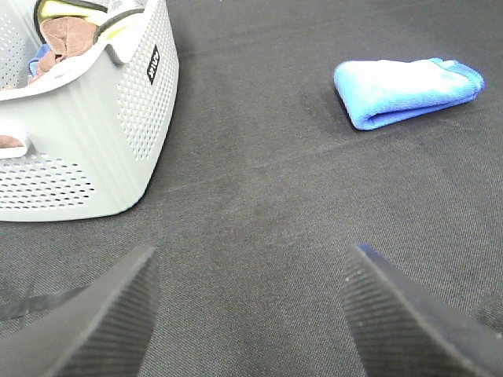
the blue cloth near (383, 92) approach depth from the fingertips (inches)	14
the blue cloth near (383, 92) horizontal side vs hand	right
